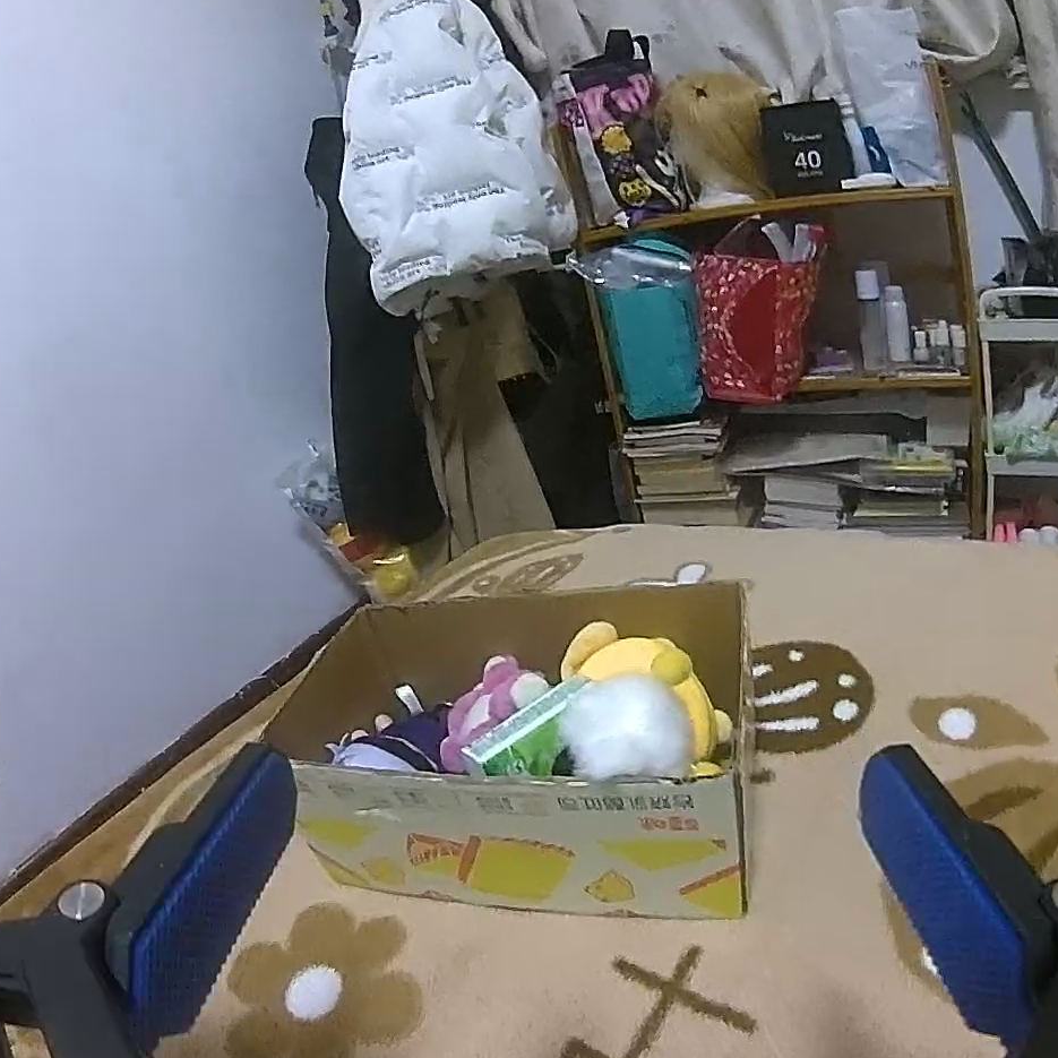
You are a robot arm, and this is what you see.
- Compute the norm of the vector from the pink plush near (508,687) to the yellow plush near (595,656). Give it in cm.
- about 5.3 centimeters
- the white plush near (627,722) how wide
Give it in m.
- about 0.054 meters
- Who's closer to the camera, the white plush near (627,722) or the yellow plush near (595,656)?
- the white plush
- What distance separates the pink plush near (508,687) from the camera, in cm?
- about 37.0 centimeters
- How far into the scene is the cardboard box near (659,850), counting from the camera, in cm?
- about 28.9 centimeters
